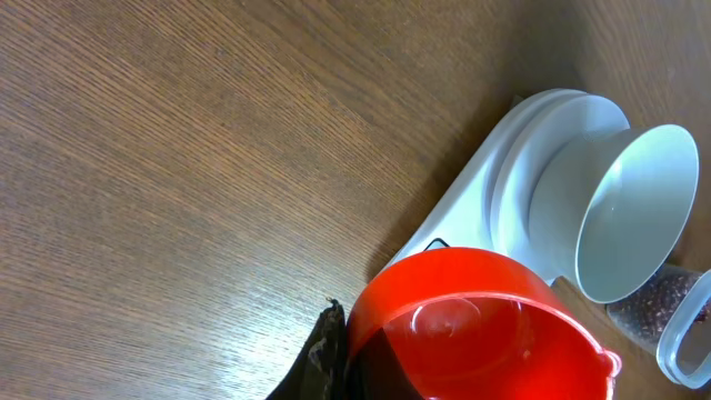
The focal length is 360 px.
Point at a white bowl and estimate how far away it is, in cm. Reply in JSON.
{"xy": [616, 188], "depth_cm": 27.8}
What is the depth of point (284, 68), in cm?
19.4
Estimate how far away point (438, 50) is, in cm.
23.1
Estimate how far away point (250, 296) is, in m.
0.22
